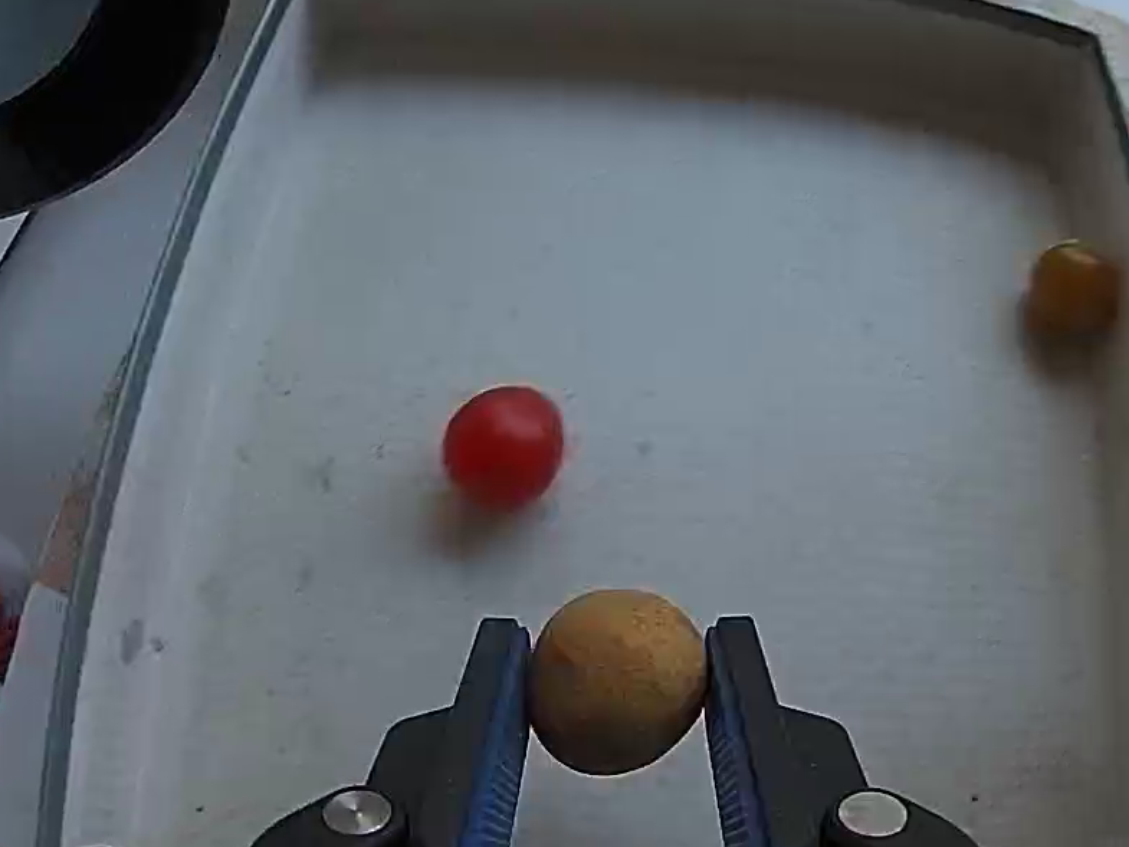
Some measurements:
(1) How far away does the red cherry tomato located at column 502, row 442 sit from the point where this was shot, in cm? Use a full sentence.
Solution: The red cherry tomato located at column 502, row 442 sits 15.9 centimeters from the camera.
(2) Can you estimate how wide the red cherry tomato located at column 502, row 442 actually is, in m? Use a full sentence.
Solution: The red cherry tomato located at column 502, row 442 is roughly 0.022 meters across.
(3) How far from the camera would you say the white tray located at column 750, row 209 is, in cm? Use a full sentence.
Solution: The white tray located at column 750, row 209 appears at a camera distance of 20.2 centimeters.
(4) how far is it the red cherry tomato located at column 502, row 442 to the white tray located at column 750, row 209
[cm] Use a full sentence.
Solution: The distance of the red cherry tomato located at column 502, row 442 from the white tray located at column 750, row 209 is about 8.6 centimeters.
